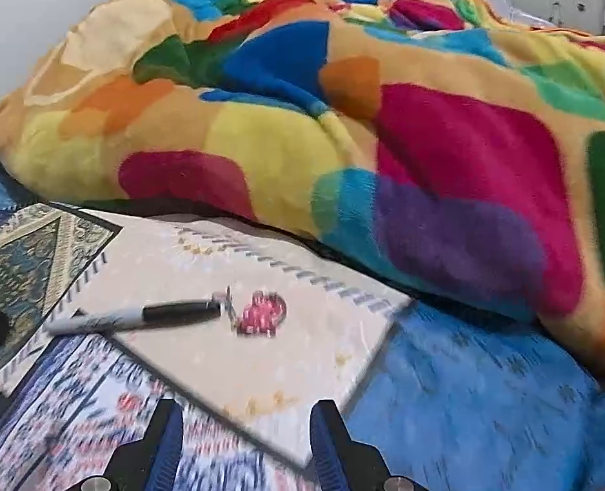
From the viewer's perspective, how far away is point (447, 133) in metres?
0.257

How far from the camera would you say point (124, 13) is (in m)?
0.500

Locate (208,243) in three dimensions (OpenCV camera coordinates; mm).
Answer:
(-67, -2, 279)

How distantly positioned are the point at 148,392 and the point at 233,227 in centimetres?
16.6

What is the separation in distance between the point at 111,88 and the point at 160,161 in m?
0.175

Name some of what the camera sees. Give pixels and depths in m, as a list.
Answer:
- pen (138,317): 0.239 m

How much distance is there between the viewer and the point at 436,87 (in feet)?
0.894

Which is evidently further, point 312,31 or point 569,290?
point 312,31

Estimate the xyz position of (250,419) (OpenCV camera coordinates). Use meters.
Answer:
(-0.026, 0.091, 0.193)

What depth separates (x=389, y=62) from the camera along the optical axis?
29.3cm

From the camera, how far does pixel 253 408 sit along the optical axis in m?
0.198

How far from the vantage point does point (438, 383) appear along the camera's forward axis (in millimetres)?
198

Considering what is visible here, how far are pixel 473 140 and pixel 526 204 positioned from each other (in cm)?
5.5

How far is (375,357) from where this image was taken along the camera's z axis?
0.693 feet

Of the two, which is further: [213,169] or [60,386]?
[213,169]

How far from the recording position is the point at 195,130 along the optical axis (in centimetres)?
32.5

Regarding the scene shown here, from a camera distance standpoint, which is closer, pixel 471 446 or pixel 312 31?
pixel 471 446

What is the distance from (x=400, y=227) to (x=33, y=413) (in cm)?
27.9
